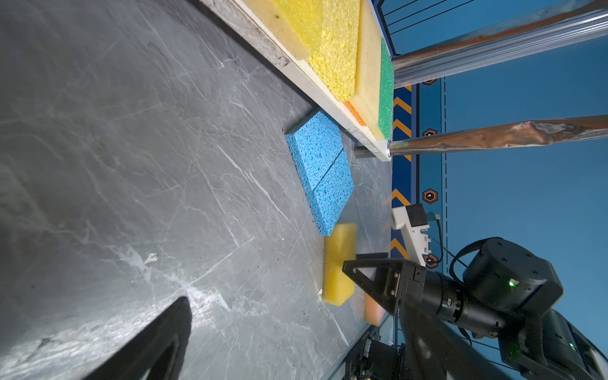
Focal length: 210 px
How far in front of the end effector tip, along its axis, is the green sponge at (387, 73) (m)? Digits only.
0.282

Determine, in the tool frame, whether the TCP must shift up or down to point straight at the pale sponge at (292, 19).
up

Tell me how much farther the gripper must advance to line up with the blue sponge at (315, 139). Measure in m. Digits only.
0.219

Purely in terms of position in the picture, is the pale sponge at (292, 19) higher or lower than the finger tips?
Higher.

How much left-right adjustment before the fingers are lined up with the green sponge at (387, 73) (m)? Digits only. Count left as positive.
-0.137

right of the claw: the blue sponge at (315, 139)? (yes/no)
Yes.

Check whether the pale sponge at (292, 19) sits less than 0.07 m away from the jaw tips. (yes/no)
No.

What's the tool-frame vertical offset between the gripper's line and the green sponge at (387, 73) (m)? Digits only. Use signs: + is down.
-0.087

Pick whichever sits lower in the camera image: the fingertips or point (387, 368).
Point (387, 368).

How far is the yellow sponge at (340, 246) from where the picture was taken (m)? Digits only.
0.339

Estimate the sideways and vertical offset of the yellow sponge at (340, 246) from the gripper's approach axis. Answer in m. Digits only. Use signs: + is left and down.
[-0.074, 0.144]

